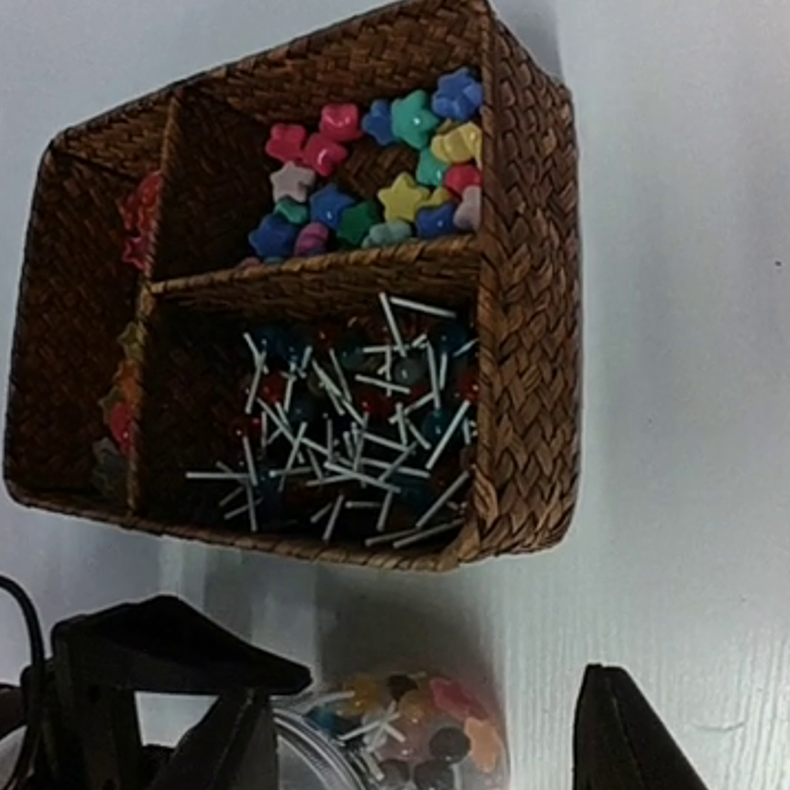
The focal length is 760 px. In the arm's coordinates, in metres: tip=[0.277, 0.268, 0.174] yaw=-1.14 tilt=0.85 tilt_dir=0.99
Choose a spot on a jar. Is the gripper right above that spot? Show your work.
Jar: at (392, 762)
Spot straight below the gripper: (673, 580)
Gap right in the picture ≈ -0.082 m
Gap up in the picture ≈ -0.059 m
Picture right, in the arm's axes = (cos(yaw), sin(yaw)) = (cos(-1.14), sin(-1.14)) = (0.418, -0.909)
Picture up, in the arm's axes = (-sin(yaw), cos(yaw)) = (0.909, 0.418)
Move = gap right × picture right + gap up × picture up = -0.082 × (0.418, -0.909) + (-0.059) × (0.909, 0.418) = (-0.088, 0.050) m
Target = tip + move = (0.277, 0.268) + (-0.088, 0.050) = (0.189, 0.318) m
Length of the move = √((-0.088)² + 0.050²) = 0.101 m
Lined up (within 0.02 m)? 0.101 ≥ 0.02, so no
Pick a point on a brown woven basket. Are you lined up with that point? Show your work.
Brown woven basket: at (196, 130)
Spot straight below the gripper: (673, 580)
Gap right in the picture ≈ -0.174 m
Gap up in the picture ≈ 0.191 m
Picture right, in the arm's axes = (cos(yaw), sin(yaw)) = (cos(-1.14), sin(-1.14)) = (0.418, -0.909)
Picture up, in the arm's axes = (-sin(yaw), cos(yaw)) = (0.909, 0.418)
Move = gap right × picture right + gap up × picture up = -0.174 × (0.418, -0.909) + 0.191 × (0.909, 0.418) = (0.101, 0.238) m
Target = tip + move = (0.277, 0.268) + (0.101, 0.238) = (0.378, 0.506) m
Length of the move = √(0.101² + 0.238²) = 0.259 m
Lined up (within 0.02 m)? 0.259 ≥ 0.02, so no
